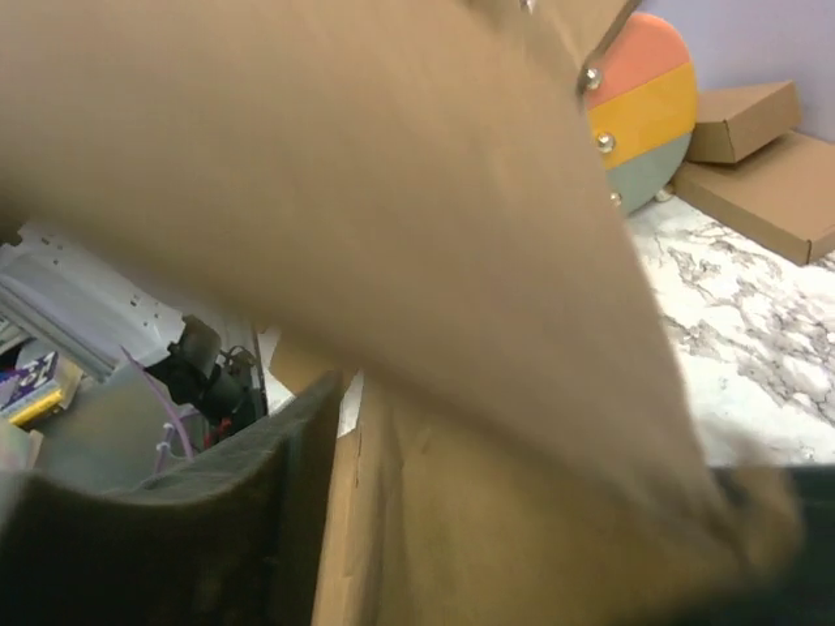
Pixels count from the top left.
Grasp planning: width of the box at 740,118?
Roughly 113 millimetres.

